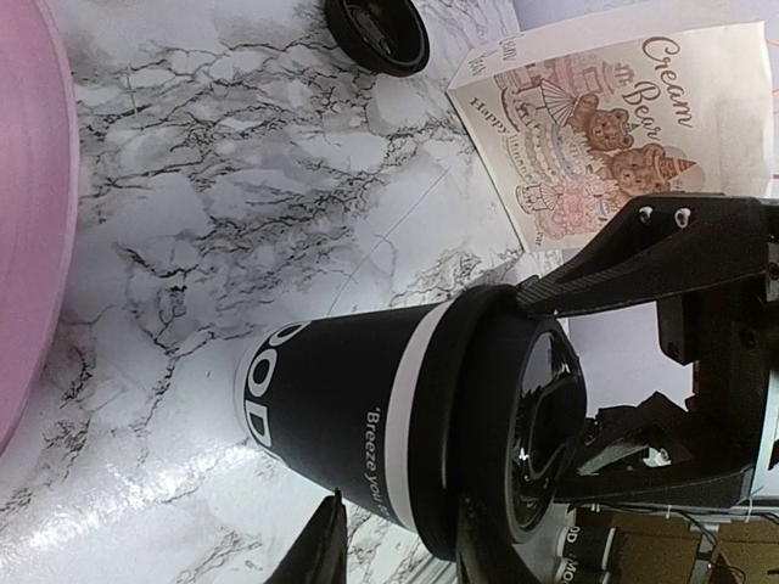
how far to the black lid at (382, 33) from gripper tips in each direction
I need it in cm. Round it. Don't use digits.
One centimetre to the left, then fifteen centimetres up, then twenty-four centimetres forward.

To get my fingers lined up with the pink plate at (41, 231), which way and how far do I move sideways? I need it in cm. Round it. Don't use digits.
Eleven centimetres to the left.

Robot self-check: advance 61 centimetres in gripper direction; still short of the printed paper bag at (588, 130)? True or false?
False.

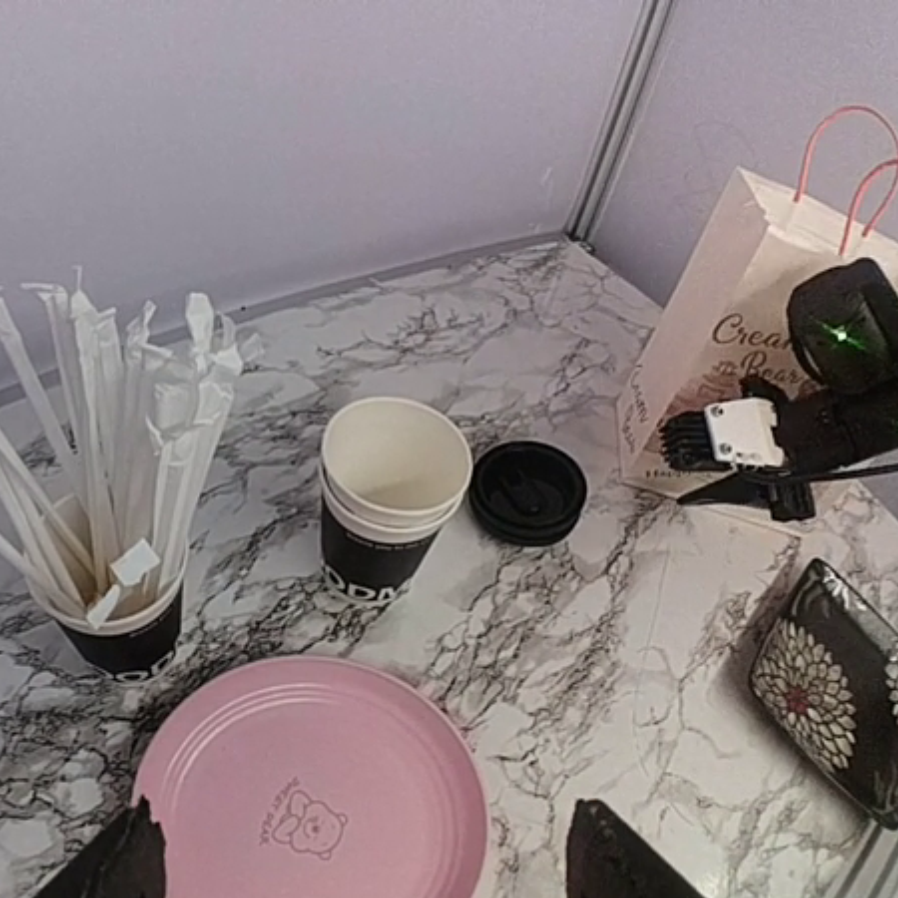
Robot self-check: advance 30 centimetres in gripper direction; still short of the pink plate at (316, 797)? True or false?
False.

